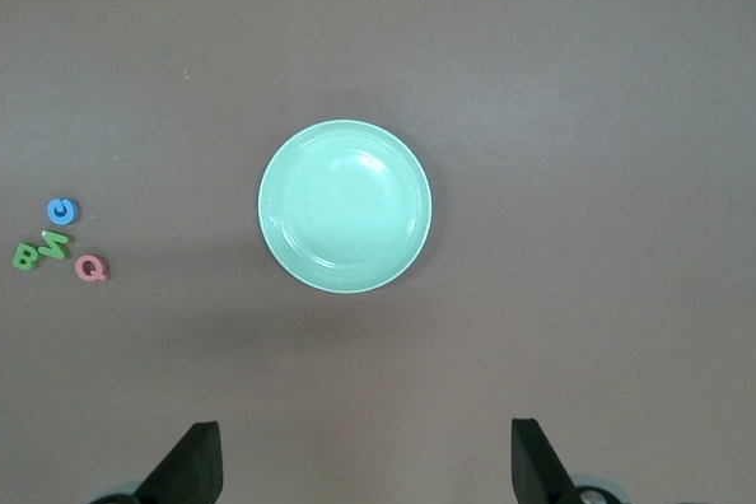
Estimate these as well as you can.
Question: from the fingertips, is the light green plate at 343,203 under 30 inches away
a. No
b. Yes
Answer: b

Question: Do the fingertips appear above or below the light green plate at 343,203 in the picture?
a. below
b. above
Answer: a

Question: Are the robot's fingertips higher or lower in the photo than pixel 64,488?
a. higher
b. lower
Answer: a

